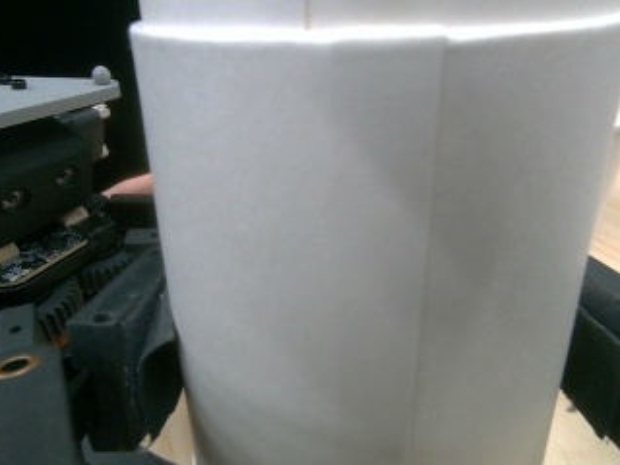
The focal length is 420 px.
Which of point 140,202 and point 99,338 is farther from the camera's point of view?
point 140,202

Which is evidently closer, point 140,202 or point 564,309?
point 564,309

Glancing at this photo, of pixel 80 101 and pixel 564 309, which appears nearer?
pixel 564 309

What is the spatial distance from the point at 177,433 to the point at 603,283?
220 mm

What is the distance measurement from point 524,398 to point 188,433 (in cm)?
20.8

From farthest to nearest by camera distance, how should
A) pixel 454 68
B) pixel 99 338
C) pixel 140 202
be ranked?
pixel 140 202 → pixel 99 338 → pixel 454 68

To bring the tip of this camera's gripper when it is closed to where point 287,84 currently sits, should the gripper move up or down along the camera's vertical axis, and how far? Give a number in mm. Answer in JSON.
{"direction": "up", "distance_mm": 21}

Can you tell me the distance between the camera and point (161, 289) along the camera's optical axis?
79 mm

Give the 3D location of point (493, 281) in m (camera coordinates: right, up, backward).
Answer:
(0.023, -0.006, -0.051)

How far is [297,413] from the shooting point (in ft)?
0.192

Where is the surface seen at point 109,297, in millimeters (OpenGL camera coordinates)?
(-34, -11, -73)

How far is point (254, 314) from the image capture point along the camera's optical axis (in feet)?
0.180

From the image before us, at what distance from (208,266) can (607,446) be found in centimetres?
21.5

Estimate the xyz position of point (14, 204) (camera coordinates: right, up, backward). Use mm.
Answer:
(-98, 9, -140)

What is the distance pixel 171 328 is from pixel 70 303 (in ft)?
0.327

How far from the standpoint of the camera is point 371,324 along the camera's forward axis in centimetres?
5.1

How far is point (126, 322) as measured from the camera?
0.066 meters

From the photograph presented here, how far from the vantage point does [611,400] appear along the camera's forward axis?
0.227ft

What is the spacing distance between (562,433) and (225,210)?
21.3 centimetres

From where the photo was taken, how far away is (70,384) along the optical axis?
64mm

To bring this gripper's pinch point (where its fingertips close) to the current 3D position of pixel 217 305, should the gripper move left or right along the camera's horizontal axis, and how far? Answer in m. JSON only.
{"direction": "left", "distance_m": 0.024}

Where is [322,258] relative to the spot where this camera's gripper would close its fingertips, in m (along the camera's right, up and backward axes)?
(-0.010, 0.004, 0.064)

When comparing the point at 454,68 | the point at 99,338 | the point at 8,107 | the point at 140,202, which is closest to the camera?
the point at 454,68

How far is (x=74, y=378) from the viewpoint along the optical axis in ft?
0.214

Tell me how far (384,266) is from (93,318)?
0.155ft

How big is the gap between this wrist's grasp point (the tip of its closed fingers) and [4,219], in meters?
0.116

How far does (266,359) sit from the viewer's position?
5.7cm
